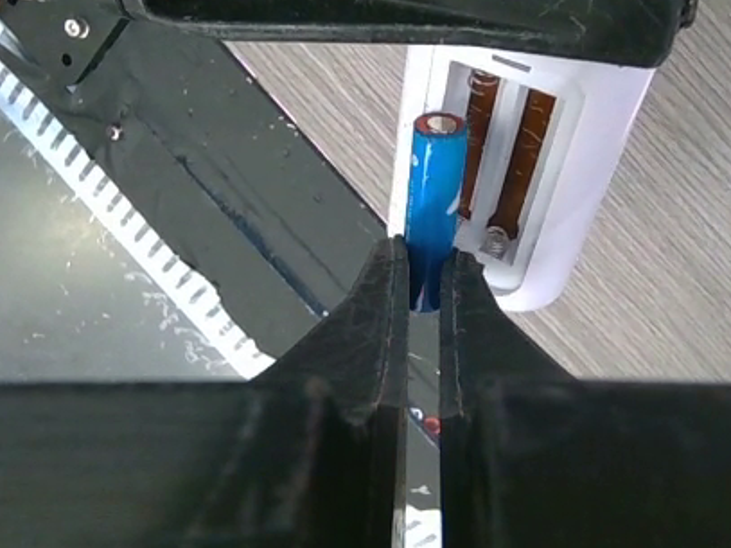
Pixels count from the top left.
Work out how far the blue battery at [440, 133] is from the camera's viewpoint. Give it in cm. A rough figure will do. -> 13 cm
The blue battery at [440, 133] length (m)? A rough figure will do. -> 0.04 m
